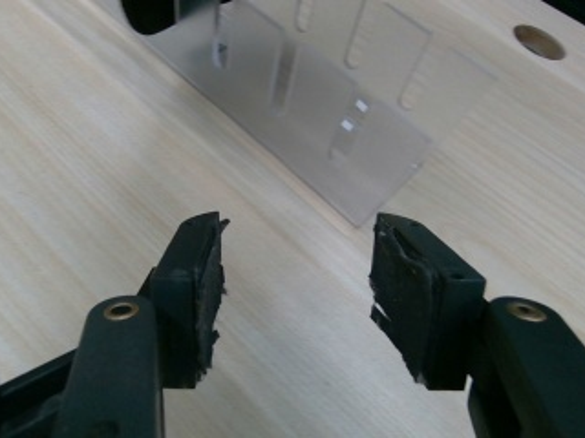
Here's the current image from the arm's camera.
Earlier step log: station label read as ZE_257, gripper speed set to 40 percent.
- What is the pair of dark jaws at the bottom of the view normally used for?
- They are used for gripping and holding objects.
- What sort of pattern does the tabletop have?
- It has a pale wood grain with fine streaks running across it.
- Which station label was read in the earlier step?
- The station label was read as ZE_257.
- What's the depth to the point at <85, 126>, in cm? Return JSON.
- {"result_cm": 19.6}
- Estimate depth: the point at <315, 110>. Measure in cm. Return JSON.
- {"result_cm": 19.5}
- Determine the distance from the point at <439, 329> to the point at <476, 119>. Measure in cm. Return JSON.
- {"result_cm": 24.8}
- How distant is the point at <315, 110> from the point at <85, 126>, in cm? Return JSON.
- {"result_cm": 11.7}
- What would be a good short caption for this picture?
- Open gripper above a wooden table
